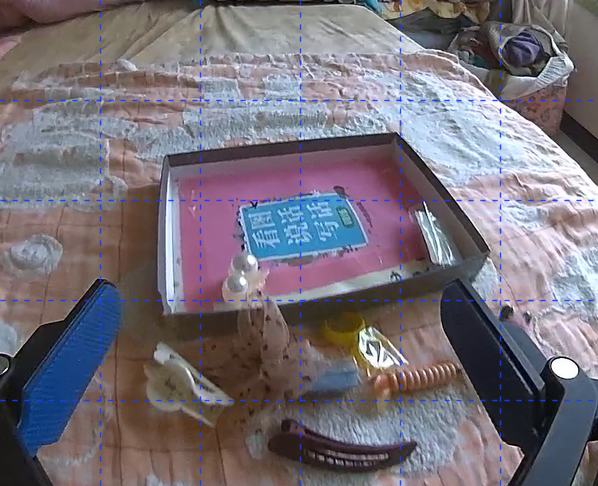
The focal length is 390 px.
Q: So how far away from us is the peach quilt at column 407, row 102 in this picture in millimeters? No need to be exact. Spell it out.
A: six hundred forty-nine millimetres
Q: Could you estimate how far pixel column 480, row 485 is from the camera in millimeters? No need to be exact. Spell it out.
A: two hundred forty-five millimetres
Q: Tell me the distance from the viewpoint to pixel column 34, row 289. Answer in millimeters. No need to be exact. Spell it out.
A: three hundred twenty-four millimetres
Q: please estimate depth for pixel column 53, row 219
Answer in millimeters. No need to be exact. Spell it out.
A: three hundred eighty-eight millimetres
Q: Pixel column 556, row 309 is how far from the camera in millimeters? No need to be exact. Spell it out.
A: three hundred fifty-nine millimetres
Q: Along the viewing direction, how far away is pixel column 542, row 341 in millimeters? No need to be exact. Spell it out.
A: three hundred thirty-one millimetres
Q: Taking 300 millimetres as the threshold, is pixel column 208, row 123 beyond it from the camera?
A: yes
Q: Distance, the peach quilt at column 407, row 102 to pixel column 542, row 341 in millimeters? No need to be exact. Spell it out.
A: four hundred seventy-six millimetres
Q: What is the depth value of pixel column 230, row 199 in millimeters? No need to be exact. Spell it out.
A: four hundred thirty-nine millimetres
